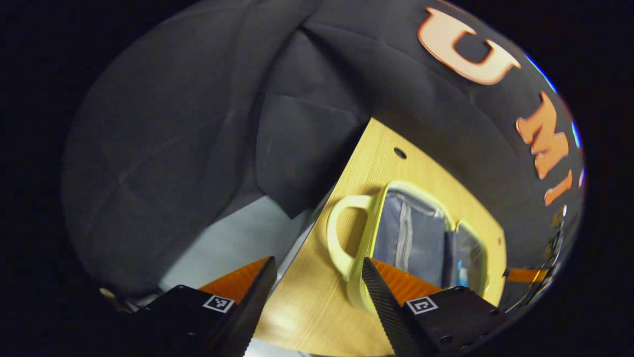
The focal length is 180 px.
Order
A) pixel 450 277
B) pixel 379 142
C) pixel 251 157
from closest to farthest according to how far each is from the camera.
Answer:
pixel 450 277 < pixel 379 142 < pixel 251 157

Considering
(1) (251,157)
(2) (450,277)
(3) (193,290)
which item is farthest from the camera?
(1) (251,157)

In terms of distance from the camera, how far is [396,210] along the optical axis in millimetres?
320

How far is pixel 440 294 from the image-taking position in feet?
0.188

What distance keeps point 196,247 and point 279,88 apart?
1.123m

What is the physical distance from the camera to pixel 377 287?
0.313 ft

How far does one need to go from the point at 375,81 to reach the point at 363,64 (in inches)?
3.30

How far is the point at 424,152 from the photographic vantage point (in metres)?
0.636

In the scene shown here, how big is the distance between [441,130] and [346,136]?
1.360ft

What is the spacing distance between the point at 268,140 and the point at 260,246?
753 mm

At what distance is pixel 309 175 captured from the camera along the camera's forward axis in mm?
938

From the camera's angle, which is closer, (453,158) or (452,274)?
(452,274)

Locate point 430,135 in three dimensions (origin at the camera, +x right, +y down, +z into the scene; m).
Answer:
(0.450, -0.200, 0.573)

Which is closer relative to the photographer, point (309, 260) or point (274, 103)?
point (309, 260)

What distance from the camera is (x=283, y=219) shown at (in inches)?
45.96

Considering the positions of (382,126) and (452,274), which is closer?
(452,274)

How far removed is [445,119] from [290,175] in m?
0.794

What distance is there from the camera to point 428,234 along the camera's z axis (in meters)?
0.304

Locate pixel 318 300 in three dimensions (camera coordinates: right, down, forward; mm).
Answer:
(1, 196, 193)

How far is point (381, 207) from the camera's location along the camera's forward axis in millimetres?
271

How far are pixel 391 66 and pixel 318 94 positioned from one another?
313 millimetres

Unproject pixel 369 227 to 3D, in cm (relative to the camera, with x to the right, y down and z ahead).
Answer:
(8.4, 8.9, 26.1)

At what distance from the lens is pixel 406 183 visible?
337 mm
